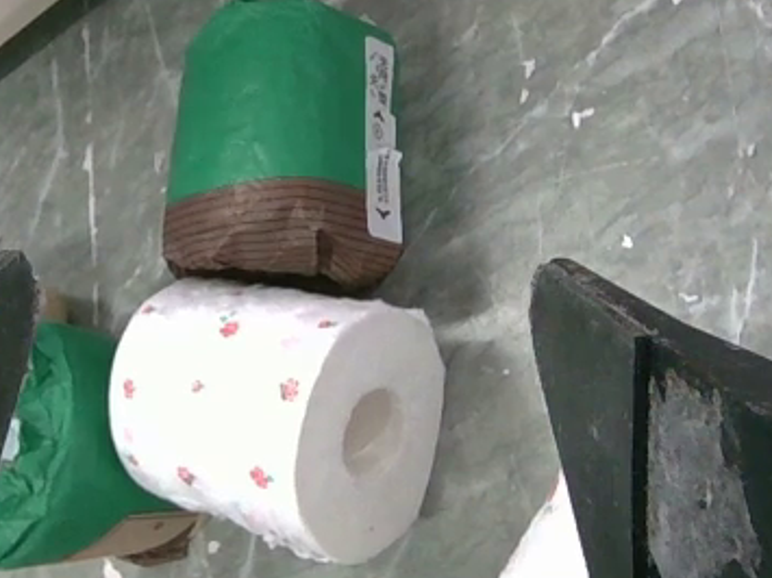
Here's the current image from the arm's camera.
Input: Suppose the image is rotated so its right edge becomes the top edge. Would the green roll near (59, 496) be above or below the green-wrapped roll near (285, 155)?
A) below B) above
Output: A
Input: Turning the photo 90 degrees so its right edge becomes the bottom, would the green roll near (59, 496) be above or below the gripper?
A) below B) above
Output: B
